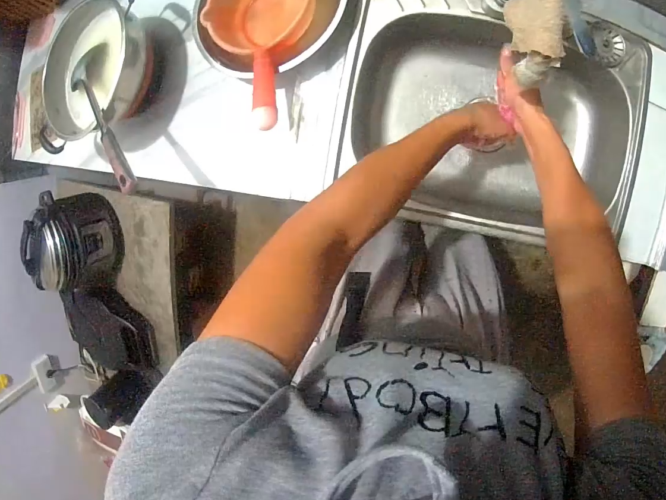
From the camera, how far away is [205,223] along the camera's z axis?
1.42 meters

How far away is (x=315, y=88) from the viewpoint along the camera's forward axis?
0.55 metres

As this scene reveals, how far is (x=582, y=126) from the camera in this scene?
561 millimetres

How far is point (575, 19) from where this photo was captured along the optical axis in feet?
1.14

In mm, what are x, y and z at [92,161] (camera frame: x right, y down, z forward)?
(-560, -190, 688)

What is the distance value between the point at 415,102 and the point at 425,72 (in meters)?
0.07

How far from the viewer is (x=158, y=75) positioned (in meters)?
0.61

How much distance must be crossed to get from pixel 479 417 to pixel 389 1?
1.887 ft

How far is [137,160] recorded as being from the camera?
2.246 feet

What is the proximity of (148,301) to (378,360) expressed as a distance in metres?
1.03

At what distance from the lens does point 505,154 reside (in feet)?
2.12

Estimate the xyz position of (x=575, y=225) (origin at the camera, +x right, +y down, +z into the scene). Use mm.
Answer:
(252, -24, 323)

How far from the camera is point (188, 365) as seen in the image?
0.21 metres

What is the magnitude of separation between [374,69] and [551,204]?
0.38m

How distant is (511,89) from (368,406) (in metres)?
0.42

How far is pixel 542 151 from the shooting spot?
1.234ft

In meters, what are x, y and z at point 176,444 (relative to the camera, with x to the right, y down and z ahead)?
(-0.087, 0.102, 0.162)
